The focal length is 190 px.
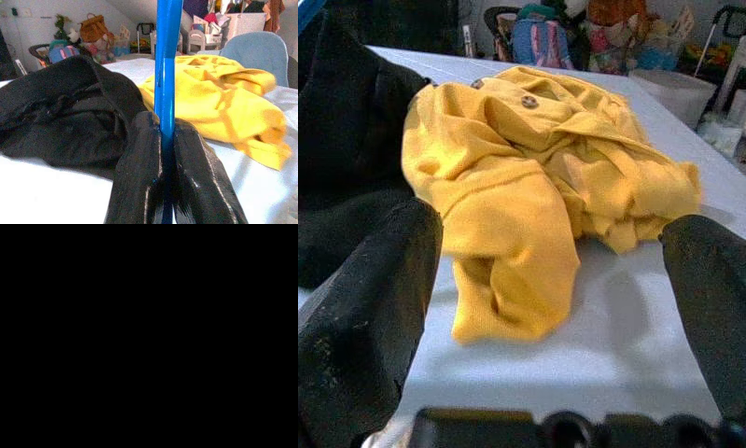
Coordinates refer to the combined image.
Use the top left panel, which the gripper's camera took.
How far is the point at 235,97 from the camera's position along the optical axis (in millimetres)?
248

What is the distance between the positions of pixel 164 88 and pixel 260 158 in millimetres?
214

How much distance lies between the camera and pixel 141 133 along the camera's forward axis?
0.072 metres

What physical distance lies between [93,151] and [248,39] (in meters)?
0.919

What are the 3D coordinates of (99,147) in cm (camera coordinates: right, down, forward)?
(-6.0, 4.1, 22.4)

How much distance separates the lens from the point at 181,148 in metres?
0.067

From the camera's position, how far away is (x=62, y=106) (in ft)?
0.831

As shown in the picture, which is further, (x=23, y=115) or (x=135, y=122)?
(x=23, y=115)

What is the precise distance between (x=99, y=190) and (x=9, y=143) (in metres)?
0.131

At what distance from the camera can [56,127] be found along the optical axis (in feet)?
0.781

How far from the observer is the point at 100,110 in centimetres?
25.4

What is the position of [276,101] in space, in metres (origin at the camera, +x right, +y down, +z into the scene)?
(0.288, -0.025, 0.427)

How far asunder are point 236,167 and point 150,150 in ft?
0.707

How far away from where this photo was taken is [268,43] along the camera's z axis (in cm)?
85.7

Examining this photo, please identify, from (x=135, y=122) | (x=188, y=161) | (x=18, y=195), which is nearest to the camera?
(x=188, y=161)

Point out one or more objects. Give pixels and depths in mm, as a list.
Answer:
- blue bar (167, 61): 84 mm

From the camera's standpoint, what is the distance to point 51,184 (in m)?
0.222

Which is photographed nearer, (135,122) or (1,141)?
(135,122)
